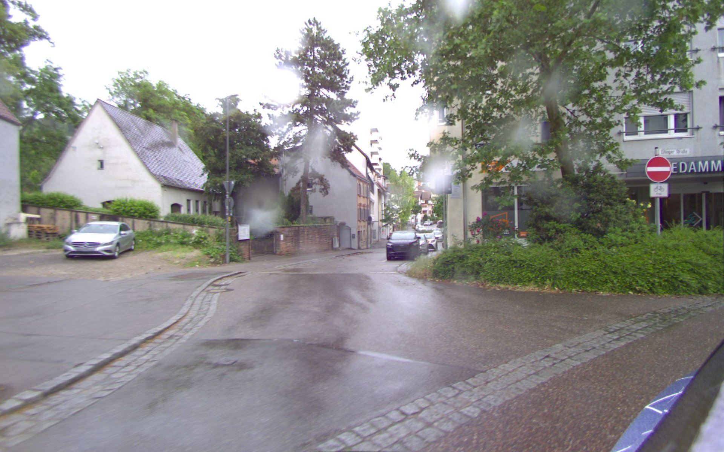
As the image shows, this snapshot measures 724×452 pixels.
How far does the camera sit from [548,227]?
10.0 meters

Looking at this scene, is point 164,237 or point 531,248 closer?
point 531,248

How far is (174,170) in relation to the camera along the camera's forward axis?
31.8m

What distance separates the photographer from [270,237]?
1014 inches

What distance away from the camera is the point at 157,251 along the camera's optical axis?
58.8 ft

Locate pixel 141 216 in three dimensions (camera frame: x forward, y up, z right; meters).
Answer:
(21.09, 0.29, -12.13)

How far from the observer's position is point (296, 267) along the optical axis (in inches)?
653

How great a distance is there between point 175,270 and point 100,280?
323 centimetres

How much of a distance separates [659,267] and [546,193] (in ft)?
10.7

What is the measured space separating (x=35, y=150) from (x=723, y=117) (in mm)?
66259

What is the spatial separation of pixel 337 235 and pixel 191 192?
43.8 ft

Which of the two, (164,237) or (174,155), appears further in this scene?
(174,155)

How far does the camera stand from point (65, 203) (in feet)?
72.1

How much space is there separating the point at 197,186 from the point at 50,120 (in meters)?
38.2

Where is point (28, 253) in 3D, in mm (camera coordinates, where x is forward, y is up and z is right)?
(16480, -1352, -14478)

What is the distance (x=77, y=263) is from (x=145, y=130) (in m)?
21.8

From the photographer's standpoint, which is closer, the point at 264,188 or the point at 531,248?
the point at 531,248

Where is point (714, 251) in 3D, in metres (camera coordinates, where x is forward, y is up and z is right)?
(8.02, -0.61, 7.66)

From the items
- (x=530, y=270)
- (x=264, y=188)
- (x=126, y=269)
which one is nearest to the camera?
(x=530, y=270)

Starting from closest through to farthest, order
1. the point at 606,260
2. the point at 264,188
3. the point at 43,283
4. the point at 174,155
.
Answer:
1. the point at 606,260
2. the point at 43,283
3. the point at 174,155
4. the point at 264,188

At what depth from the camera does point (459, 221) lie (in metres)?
17.3

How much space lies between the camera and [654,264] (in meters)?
7.89

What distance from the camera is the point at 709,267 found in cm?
764
